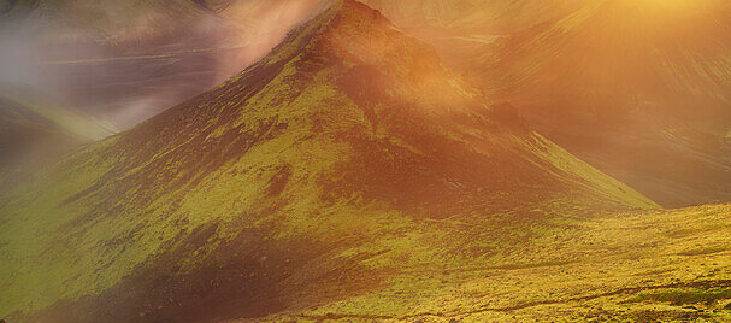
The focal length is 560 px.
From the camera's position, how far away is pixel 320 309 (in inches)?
3017

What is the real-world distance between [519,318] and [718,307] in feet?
55.0

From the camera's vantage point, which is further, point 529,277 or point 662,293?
point 529,277

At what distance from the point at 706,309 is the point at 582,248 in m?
32.3

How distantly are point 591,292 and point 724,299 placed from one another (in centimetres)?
1296

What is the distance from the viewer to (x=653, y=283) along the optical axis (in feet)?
170

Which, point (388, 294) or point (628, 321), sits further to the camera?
point (388, 294)

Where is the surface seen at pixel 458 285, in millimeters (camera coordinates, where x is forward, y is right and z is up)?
(73732, 12350, -15971)

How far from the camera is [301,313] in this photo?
76515 millimetres

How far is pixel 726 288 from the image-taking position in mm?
45412

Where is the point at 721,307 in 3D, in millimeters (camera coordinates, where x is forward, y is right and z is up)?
(42271, 27483, -11230)

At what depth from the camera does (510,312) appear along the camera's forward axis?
56.1 m

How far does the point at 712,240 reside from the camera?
205 feet

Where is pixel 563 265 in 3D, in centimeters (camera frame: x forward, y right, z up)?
(7035, 2510, -1308)

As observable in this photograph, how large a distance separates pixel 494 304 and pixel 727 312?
78.9 ft

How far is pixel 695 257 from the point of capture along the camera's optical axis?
191ft

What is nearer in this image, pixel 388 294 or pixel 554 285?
pixel 554 285

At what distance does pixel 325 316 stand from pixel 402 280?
505 inches

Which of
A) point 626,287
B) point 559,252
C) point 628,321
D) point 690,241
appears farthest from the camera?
point 559,252

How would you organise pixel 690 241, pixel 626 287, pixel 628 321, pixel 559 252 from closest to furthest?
pixel 628 321 → pixel 626 287 → pixel 690 241 → pixel 559 252

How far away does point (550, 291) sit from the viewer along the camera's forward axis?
59.6 metres

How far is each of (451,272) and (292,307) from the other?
22.8m

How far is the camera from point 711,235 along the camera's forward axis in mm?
64962
